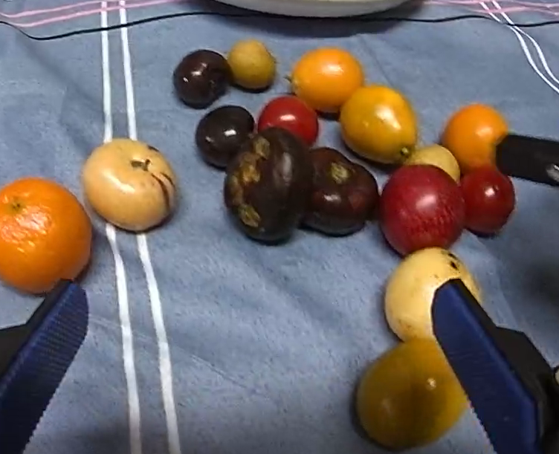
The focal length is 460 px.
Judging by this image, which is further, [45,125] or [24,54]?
[24,54]

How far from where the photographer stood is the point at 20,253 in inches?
5.82

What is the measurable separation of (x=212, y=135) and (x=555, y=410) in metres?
0.178

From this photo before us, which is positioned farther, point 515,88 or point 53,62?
point 515,88

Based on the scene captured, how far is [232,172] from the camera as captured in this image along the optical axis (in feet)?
0.616

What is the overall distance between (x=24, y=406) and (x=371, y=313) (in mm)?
138

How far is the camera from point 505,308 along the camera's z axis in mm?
189

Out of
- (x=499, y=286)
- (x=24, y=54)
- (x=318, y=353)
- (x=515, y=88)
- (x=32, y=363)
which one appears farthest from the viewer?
(x=515, y=88)

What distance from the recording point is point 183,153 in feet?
0.719

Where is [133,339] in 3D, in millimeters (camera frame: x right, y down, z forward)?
(-54, 44, 163)

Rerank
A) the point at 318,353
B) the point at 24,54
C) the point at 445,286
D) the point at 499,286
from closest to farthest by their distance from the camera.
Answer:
the point at 445,286 < the point at 318,353 < the point at 499,286 < the point at 24,54

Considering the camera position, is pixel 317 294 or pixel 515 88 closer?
pixel 317 294

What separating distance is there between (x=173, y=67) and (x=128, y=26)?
55 millimetres

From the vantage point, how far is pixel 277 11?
0.265 meters

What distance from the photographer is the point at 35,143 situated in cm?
20.1

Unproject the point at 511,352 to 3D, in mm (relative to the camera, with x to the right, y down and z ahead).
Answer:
(47, 27, 83)

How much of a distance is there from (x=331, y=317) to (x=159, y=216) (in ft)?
0.266

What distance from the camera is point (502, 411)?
7.7 centimetres

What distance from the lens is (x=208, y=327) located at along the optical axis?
0.567 feet

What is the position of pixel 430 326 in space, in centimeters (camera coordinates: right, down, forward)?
(5.5, 3.8, 15.8)

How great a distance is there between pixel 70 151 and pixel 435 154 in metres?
0.176

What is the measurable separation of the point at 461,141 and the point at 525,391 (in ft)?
0.548

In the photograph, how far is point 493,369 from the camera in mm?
83
